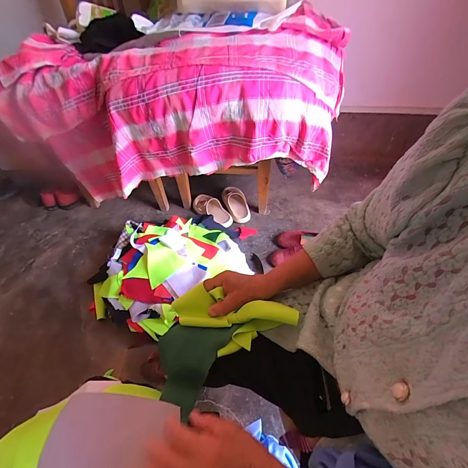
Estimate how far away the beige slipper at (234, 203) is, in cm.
119.6
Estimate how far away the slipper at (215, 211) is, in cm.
117.4
